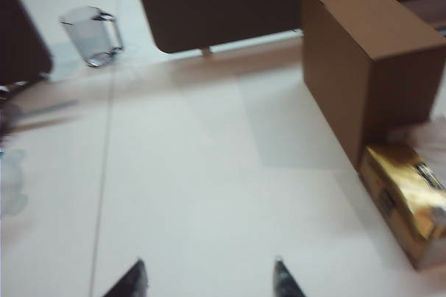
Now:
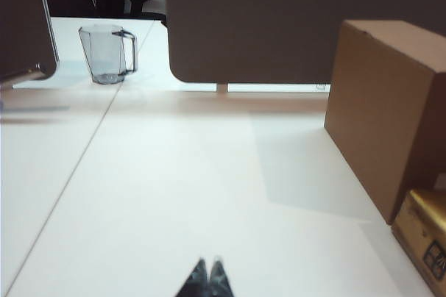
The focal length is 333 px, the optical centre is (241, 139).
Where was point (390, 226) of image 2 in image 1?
[357, 173]
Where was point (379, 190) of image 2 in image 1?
[348, 144]
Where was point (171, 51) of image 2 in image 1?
[152, 29]
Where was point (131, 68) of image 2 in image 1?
[117, 46]
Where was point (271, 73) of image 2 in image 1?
[250, 29]
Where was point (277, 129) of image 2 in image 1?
[263, 90]
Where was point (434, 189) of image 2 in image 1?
[386, 141]
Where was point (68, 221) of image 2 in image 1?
[112, 212]
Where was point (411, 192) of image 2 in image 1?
[368, 147]
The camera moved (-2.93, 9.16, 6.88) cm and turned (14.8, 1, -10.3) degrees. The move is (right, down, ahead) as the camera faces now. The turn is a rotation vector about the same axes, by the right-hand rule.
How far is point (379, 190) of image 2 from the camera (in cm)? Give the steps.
Match in image 1: (348, 144)
Lens distortion: small
Corrected for the turn = (348, 144) rotated by (-14.8, -1, 10.3) degrees = (336, 251)
Parallax in y = 251 − 190 = 61 px
Pixels from centre = 251 − 139 = 112 px
Depth = (focal length × move down − pixels from centre × move ahead) ÷ parallax = (333 × 9.16 − 112 × 6.88) ÷ 61 = (3050.28 − 770.56) ÷ 61 = 2279.72 ÷ 61 = 37.4 cm
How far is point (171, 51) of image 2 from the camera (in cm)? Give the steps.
Match in image 1: (152, 29)
Lens distortion: small
Corrected for the turn = (152, 29) rotated by (-14.8, -1, 10.3) degrees = (163, 104)
Parallax in y = 104 − 51 = 53 px
Pixels from centre = 104 − 139 = -35 px
Depth = (focal length × move down − pixels from centre × move ahead) ÷ parallax = (333 × 9.16 − (-35) × 6.88) ÷ 53 = (3050.28 − (-240.8)) ÷ 53 = 3291.08 ÷ 53 = 62.1 cm
